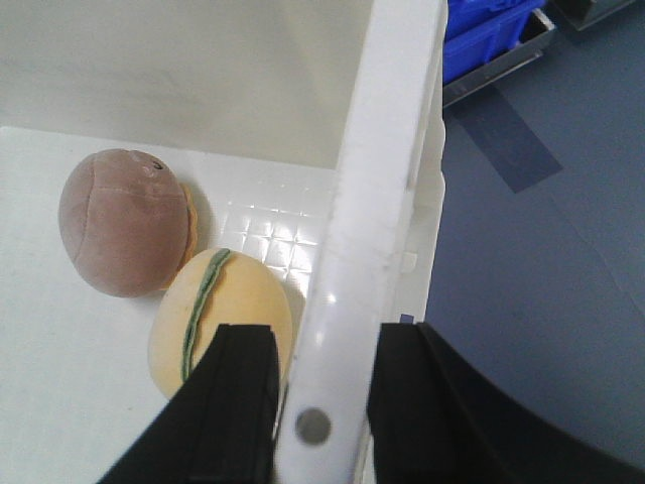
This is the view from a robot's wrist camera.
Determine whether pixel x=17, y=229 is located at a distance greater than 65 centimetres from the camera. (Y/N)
N

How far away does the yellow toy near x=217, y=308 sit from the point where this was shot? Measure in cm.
It's 26.8 centimetres away.

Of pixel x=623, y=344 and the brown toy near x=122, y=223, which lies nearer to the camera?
Looks like the brown toy near x=122, y=223.

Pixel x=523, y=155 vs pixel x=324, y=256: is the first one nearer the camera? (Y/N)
N

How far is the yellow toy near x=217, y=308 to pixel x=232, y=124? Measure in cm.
Looks like 11.6 centimetres.

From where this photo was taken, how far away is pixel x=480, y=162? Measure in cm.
123.0 centimetres or so.

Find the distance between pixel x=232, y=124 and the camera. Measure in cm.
The depth is 31.2 centimetres.

